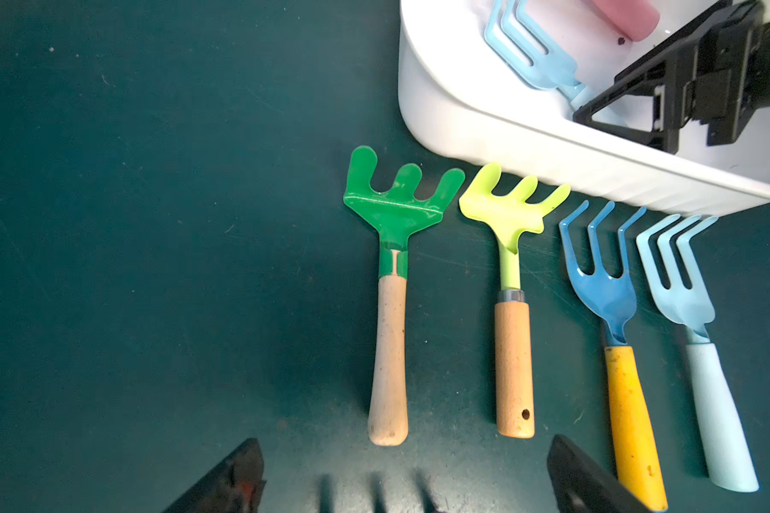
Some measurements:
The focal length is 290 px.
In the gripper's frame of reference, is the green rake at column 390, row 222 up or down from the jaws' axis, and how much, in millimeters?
up 25 mm

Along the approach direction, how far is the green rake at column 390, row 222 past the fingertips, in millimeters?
122 mm

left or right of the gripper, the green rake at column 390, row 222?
left

